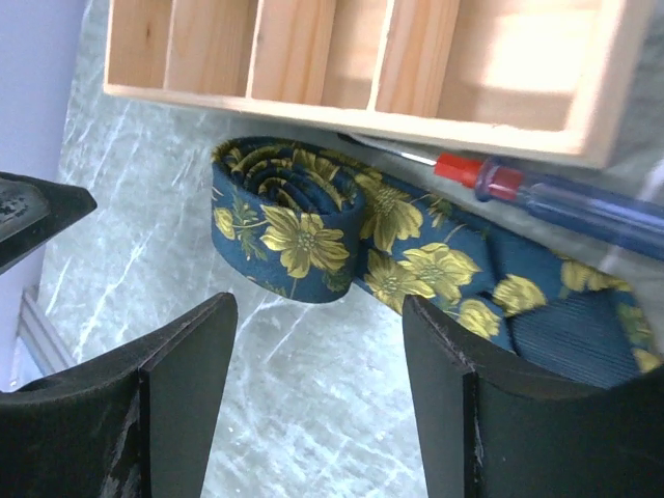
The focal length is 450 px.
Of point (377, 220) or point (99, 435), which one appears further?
point (377, 220)

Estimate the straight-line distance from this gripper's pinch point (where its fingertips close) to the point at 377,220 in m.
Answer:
0.091

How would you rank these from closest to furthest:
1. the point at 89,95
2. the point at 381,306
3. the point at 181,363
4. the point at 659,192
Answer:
the point at 181,363, the point at 659,192, the point at 381,306, the point at 89,95

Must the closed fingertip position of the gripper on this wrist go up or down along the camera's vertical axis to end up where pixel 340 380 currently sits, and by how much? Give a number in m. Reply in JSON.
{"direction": "down", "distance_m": 0.059}

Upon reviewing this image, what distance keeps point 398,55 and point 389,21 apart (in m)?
0.014

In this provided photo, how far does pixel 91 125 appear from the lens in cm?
44.3

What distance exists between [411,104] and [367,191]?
0.053m

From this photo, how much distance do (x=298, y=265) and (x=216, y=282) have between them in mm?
141

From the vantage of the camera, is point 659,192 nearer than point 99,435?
No

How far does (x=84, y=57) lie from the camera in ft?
1.467

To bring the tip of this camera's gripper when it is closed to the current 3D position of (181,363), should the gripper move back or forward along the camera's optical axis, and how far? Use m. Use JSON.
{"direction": "back", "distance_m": 0.052}

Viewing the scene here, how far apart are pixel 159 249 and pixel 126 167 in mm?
89

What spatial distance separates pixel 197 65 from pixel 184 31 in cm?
2.0

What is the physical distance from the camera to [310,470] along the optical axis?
0.929 feet

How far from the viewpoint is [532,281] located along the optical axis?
18.5 centimetres

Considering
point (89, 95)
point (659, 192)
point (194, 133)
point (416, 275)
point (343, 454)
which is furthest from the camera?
point (89, 95)

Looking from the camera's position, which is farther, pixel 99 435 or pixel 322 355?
pixel 322 355

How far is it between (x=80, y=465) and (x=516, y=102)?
0.651 ft

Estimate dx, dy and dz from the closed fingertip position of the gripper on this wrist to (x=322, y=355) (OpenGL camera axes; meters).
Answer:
(-0.002, -0.046, -0.123)

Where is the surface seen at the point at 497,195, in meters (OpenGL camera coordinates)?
(0.069, 0.022, -0.188)

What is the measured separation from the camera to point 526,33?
19.0cm

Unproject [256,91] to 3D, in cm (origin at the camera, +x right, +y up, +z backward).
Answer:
(-3.7, 7.8, -22.3)

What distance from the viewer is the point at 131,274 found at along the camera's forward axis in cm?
40.9

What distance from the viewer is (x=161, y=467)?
8.7 centimetres

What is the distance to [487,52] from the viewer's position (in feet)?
0.657

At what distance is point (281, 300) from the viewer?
0.291 meters

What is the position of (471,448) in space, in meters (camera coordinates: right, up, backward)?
(0.023, -0.033, -0.074)
